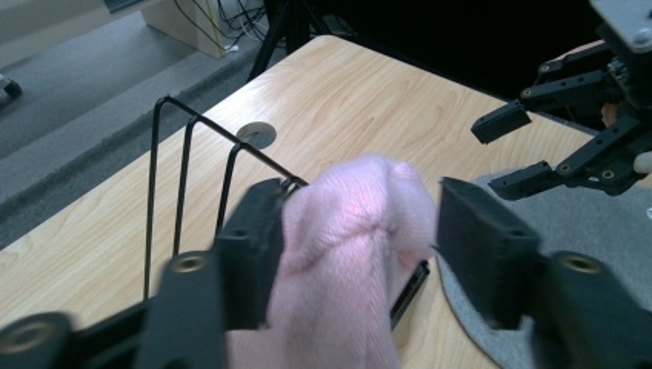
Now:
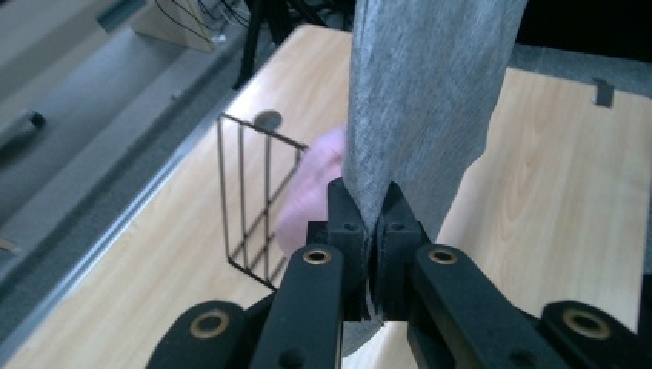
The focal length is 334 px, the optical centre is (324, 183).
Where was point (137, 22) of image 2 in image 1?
[151, 13]
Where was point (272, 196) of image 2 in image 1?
hidden
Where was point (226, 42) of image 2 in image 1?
[239, 52]
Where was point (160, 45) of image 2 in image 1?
[169, 42]
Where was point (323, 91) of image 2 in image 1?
[336, 112]
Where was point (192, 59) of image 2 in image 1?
[199, 62]
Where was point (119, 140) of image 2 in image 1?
[96, 129]
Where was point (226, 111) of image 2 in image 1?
[207, 112]
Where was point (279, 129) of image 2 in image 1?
[268, 149]
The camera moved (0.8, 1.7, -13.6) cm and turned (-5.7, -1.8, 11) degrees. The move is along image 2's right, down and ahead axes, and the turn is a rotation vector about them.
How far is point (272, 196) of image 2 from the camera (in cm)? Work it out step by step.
Same point in image 1: hidden, so can't triangulate
Depth by eye ≈ 46.4 cm
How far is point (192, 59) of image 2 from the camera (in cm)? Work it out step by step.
Same point in image 1: (199, 62)
Lens distortion: small
Without the rotation = (199, 62) rotated by (5.7, 1.8, -11) degrees = (182, 51)
Shift in x = 182 - 192 = -10 px
Pixels from centre = 182 - 324 = -142 px
Depth = (focal length · move right - pixels from centre · move ahead) / shift = (334 · 0.8 - (-142) · (-13.6)) / (-10) = (267.2 - 1931.2) / (-10) = -1664 / (-10) = 166.4 cm
